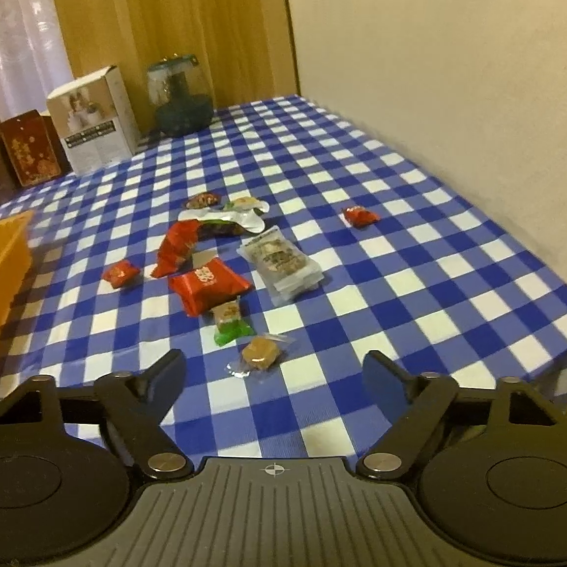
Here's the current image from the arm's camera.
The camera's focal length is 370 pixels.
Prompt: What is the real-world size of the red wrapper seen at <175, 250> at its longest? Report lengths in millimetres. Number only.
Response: 65

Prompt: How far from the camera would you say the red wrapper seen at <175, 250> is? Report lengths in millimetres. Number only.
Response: 347

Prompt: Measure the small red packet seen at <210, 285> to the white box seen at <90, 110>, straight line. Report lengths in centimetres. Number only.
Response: 52.0

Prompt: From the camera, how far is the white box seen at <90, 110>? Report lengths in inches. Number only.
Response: 23.5

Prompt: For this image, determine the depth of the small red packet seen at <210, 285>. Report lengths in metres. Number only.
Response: 0.309

